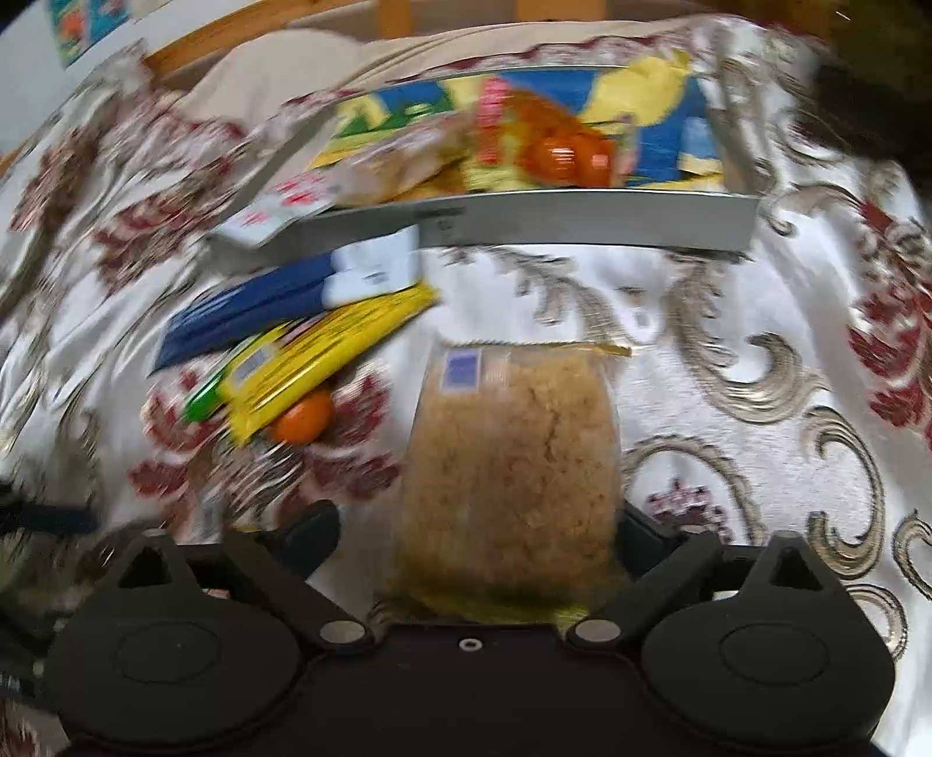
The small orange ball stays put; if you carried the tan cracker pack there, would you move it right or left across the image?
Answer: left
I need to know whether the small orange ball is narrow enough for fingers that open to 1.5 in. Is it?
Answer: yes
